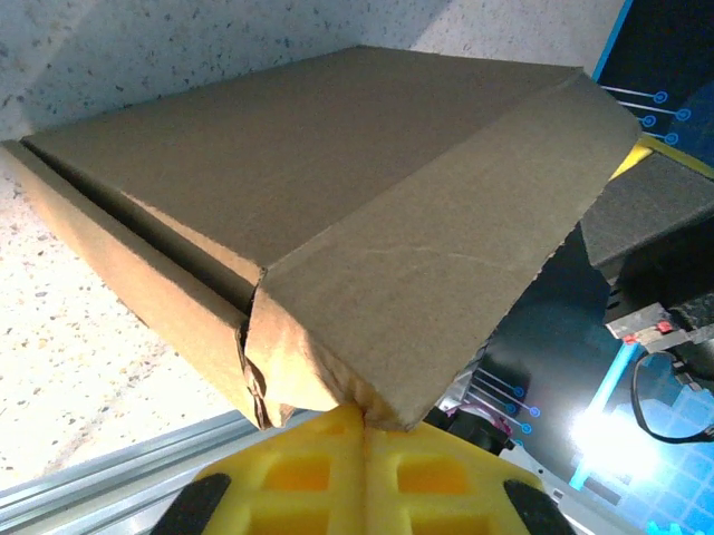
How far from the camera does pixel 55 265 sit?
0.633 ft

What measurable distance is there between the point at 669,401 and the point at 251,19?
0.744 metres

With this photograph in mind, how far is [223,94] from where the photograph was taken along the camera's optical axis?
19.4cm

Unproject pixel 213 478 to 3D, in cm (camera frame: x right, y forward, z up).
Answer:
(-2.0, 6.1, -3.0)

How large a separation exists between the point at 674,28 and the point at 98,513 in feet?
2.978

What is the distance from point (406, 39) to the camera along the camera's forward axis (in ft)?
1.009

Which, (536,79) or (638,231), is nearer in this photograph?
(536,79)

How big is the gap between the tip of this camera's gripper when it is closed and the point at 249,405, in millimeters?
37

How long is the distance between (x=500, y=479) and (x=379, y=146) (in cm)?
9.5

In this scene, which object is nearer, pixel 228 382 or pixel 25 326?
pixel 228 382

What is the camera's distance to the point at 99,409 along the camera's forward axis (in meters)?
0.241

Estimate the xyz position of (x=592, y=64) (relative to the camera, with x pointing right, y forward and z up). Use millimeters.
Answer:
(350, 638, 301)

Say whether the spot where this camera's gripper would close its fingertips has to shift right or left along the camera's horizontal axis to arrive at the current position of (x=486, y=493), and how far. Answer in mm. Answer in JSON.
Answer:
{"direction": "right", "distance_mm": 16}

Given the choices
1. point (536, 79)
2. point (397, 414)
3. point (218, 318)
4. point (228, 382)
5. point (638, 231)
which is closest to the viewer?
point (397, 414)

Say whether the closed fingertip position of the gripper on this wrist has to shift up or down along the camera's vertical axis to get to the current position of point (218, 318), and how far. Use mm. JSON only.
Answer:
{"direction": "up", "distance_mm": 23}

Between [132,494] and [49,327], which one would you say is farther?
[132,494]

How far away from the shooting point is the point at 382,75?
19.9cm

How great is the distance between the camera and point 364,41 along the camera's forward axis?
0.913 feet

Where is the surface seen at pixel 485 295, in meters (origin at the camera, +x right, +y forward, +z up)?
(0.028, 0.095, -0.006)

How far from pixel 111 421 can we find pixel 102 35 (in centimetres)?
20.3

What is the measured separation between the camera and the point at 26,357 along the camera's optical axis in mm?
199

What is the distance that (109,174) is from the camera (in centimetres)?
12.7

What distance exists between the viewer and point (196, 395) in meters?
0.295

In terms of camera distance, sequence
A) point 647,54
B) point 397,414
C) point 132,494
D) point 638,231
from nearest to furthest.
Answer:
point 397,414
point 638,231
point 132,494
point 647,54

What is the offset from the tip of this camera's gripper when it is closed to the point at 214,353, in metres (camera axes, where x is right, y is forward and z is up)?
(-0.038, 0.018, 0.012)

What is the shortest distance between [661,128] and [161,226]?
78.6 centimetres

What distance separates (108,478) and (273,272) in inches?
10.35
